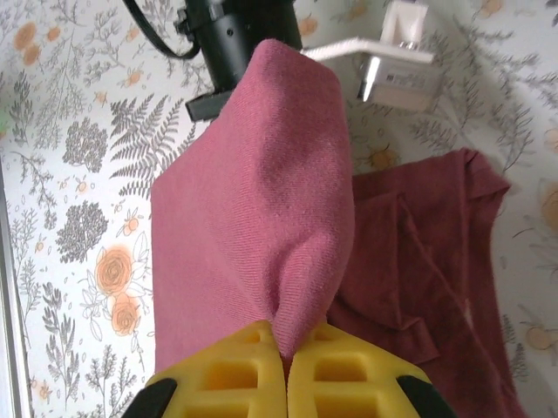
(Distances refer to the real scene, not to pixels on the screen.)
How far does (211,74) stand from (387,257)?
150 millimetres

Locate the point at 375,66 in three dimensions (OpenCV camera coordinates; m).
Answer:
(0.047, -0.071, 0.170)

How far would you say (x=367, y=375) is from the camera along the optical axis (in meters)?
0.066

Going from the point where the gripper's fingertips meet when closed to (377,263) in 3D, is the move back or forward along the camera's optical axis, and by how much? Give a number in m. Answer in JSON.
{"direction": "forward", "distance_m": 0.119}

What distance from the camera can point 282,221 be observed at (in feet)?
0.282

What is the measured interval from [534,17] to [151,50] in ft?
1.072

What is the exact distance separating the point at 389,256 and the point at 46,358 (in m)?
0.302

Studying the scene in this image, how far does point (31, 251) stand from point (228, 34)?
0.999 feet

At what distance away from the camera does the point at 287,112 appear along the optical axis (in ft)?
0.305

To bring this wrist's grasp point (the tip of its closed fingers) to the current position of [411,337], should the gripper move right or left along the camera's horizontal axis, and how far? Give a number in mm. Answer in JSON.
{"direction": "right", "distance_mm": 73}

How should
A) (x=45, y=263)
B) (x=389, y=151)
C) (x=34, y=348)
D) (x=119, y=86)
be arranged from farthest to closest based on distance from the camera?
(x=119, y=86), (x=45, y=263), (x=34, y=348), (x=389, y=151)

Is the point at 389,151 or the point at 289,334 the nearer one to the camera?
the point at 289,334

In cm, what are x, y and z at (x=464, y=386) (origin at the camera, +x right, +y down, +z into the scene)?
(9.6, 9.4, 17.7)

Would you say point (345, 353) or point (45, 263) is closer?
point (345, 353)

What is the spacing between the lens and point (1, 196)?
0.370 metres

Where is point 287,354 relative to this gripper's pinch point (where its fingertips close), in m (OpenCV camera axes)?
(0.000, -0.005, -0.021)

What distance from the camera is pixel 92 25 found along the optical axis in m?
0.389

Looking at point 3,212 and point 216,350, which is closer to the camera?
point 216,350

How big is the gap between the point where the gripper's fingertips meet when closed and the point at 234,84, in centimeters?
13.5

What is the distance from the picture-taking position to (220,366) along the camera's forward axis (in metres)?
0.071

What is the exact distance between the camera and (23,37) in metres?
0.434

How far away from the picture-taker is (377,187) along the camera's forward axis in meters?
0.229

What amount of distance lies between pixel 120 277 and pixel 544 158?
0.321 meters

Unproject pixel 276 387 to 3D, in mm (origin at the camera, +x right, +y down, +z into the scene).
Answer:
(-1, 32, 60)

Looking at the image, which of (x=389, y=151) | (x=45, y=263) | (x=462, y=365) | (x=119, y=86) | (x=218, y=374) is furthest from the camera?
(x=119, y=86)

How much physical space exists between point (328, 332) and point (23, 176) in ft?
1.349

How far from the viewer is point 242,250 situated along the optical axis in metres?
0.095
